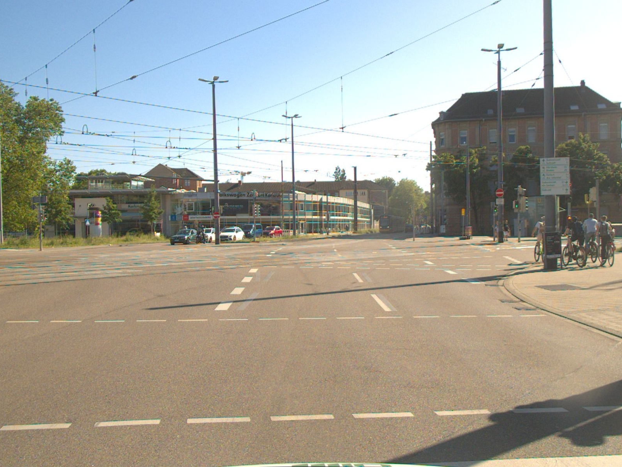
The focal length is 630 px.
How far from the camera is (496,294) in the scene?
15128 mm

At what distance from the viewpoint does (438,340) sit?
8794 millimetres

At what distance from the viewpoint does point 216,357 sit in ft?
24.7

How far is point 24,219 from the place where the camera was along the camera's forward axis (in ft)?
256

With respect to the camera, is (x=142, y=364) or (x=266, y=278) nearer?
(x=142, y=364)

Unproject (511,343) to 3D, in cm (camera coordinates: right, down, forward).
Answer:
(272, 142, 855)

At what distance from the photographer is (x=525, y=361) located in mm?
7491

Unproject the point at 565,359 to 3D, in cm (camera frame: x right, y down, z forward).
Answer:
(309, 145, 766)

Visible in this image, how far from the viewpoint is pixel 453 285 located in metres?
17.2

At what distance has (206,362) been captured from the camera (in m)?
7.24

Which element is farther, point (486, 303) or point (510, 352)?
point (486, 303)

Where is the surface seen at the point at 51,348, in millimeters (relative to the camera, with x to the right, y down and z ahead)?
(-3339, 1418, 8087)

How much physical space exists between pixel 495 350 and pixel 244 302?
636 centimetres

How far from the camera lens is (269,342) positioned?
28.6 feet

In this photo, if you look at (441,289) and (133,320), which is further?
(441,289)

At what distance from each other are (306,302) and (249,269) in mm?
9210

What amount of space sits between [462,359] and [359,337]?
6.21ft

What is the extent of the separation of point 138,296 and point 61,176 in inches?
2697

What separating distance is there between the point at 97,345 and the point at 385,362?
3.88 metres

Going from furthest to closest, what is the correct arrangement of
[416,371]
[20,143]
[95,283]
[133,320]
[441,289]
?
[20,143] > [95,283] > [441,289] > [133,320] > [416,371]

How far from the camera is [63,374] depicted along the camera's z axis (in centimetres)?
664

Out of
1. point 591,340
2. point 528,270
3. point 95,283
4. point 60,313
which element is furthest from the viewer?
point 528,270

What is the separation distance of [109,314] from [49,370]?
15.3 feet
